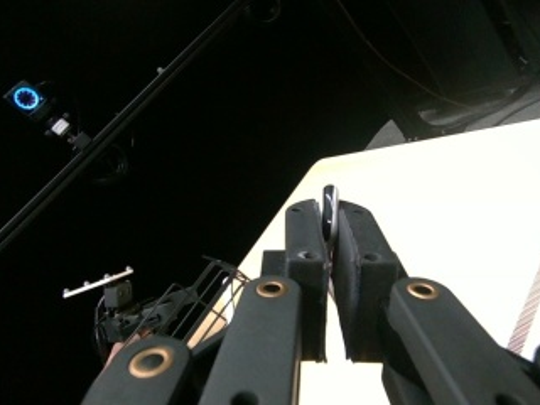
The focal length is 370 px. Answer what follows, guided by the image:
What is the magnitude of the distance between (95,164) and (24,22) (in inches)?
16.24

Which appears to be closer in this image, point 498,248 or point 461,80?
point 498,248

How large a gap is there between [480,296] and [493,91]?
4.993ft

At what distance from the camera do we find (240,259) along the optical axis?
4.600ft

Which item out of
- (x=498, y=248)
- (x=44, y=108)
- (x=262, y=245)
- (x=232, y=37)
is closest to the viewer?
(x=498, y=248)

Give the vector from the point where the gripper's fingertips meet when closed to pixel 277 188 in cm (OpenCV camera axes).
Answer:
(1.9, -6.4, 135.6)

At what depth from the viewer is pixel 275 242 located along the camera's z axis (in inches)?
26.75

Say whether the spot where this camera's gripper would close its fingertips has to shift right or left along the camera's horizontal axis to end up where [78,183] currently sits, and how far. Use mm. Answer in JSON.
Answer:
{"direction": "left", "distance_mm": 572}

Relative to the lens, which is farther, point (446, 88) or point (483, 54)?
point (446, 88)

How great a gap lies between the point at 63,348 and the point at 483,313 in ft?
3.923

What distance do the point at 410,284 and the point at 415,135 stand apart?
1.760 m

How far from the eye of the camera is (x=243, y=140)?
1.378 meters

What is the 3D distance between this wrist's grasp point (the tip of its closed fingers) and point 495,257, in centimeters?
29.9

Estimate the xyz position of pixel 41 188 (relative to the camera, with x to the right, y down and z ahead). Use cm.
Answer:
(-64.9, -4.1, 107.2)

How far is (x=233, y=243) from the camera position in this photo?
4.535ft

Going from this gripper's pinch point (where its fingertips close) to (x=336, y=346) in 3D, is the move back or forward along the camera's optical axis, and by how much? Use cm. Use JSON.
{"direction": "forward", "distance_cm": 29.0}

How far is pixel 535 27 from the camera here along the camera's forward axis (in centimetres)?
141.3

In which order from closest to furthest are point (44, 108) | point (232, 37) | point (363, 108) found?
1. point (44, 108)
2. point (232, 37)
3. point (363, 108)

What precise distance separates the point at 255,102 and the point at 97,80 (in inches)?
21.21

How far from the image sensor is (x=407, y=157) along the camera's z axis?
1.810 ft

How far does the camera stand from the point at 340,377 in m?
0.371

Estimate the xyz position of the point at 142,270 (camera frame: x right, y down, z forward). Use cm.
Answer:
(-41.5, 22.4, 122.4)

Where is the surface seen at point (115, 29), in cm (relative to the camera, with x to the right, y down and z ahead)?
(-46.4, -52.2, 112.5)

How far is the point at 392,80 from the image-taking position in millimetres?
1575

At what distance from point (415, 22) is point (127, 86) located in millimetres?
1078

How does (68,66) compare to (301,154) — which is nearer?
(68,66)

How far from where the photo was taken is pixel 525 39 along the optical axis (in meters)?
1.367
